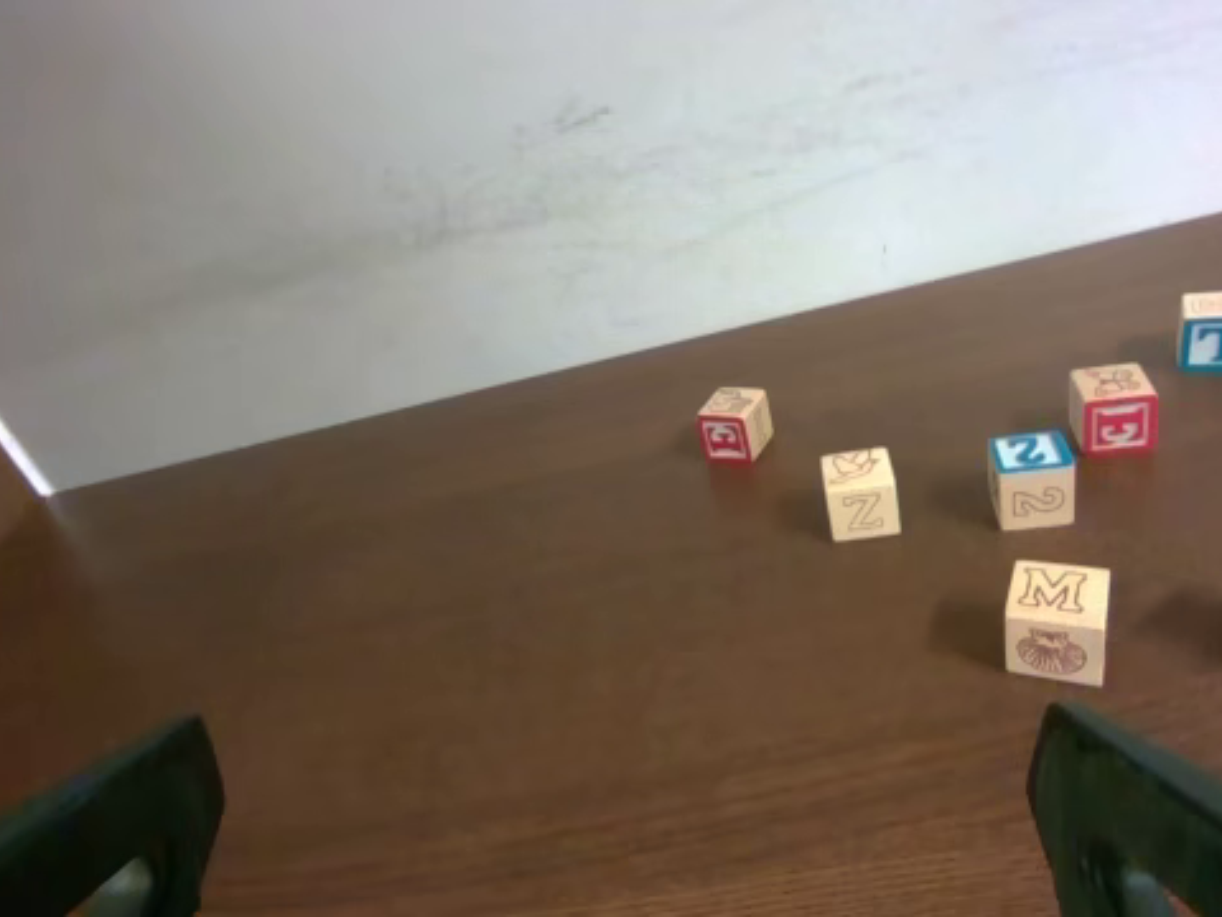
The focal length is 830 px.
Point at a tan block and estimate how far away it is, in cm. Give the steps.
Location: (1055, 612)
Edge pixels: (1052, 678), (1060, 564)
Size in the image = √((1060 - 1052)² + (678 - 564)²) = 114 px
Physical size ≈ 4.0 cm
Distance from the camera = focal length × physical size / size in the image = 830 × 4.0 / 114 = 29.1 cm
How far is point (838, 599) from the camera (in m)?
0.349
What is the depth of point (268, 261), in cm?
59.0
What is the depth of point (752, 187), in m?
0.564
